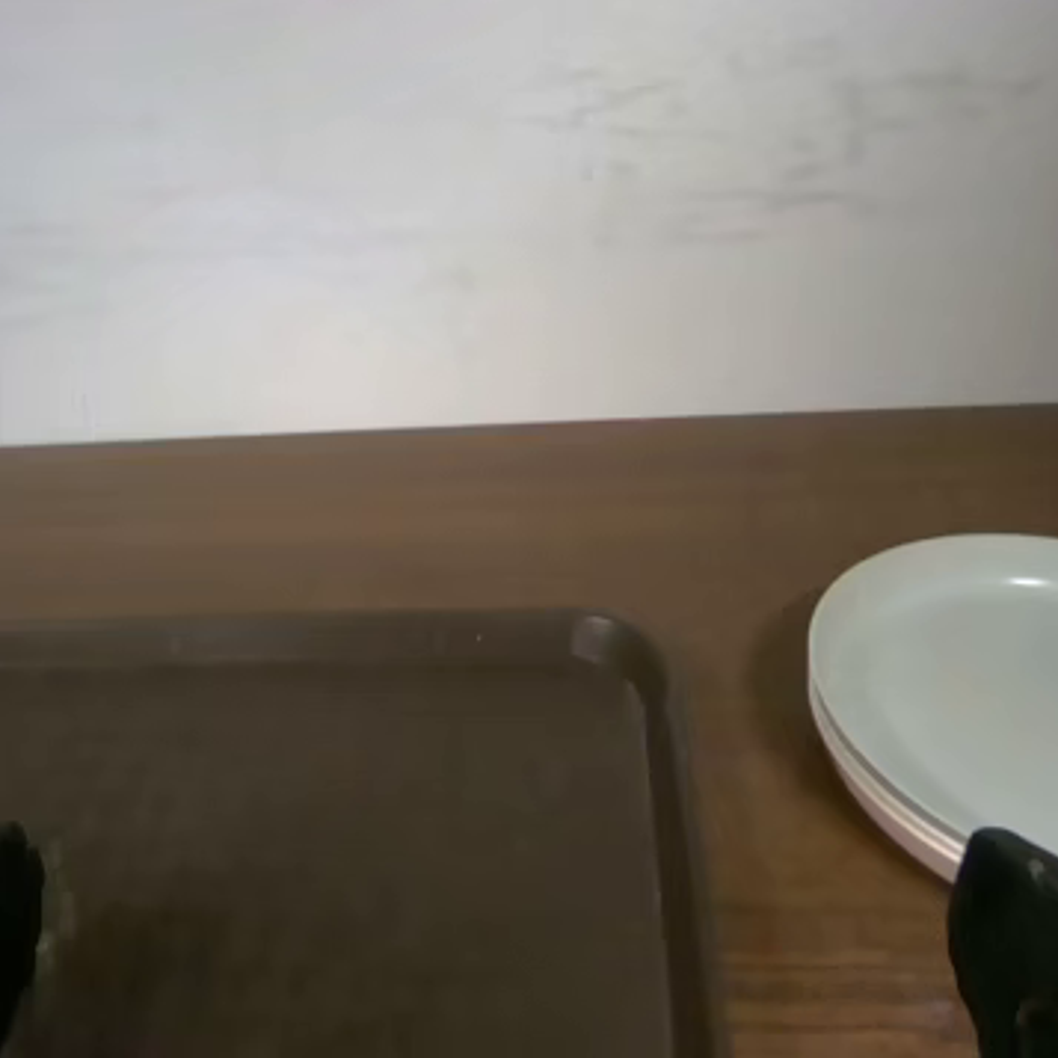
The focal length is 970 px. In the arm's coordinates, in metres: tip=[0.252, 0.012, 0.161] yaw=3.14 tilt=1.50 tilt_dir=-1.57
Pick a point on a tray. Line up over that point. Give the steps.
Tray: pixel (203, 792)
Going straight down, the gripper lands: below the image
Offset right in the image ≈ -0.122 m
Offset up in the image ≈ 0.195 m
Image right, in the arm's axes = (cos(yaw), sin(yaw)) = (cos(3.14), sin(3.14)) = (-1.000, 0.002)
Image up, in the arm's axes = (-sin(yaw), cos(yaw)) = (-0.002, -1.000)
Move = offset right · image right + offset up · image up = -0.122 · (-1.000, 0.002) + 0.195 · (-0.002, -1.000) = (0.122, -0.195) m
New position = tip + move = (0.252, 0.012) + (0.122, -0.195) = (0.374, -0.183) m
Length of the move = √(0.122² + (-0.195)²) = 0.230 m
Lined up already (within 0.02 m)? 0.230 ≥ 0.02, so no
